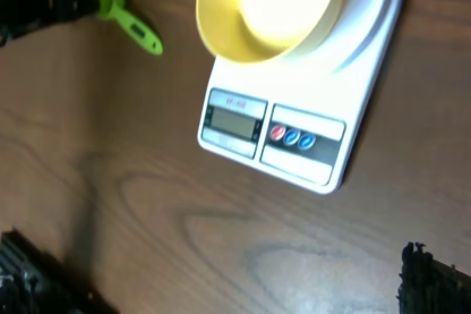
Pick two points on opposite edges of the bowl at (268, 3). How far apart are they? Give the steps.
Actual size ~ 11.3 cm
Edge pixels: (196, 13), (339, 13)
Apparent size = 339 - 196 = 143 px
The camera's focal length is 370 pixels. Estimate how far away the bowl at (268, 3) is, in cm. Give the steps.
Distance from the camera = focal length * actual size / apparent size = 370 * 11.3 / 143 = 29.2 cm
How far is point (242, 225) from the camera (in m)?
0.366
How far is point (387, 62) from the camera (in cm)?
29.2
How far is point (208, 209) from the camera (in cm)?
39.2
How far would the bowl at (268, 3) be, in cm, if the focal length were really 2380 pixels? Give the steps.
Distance from the camera = focal length * actual size / apparent size = 2380 * 11.3 / 143 = 188.1 cm
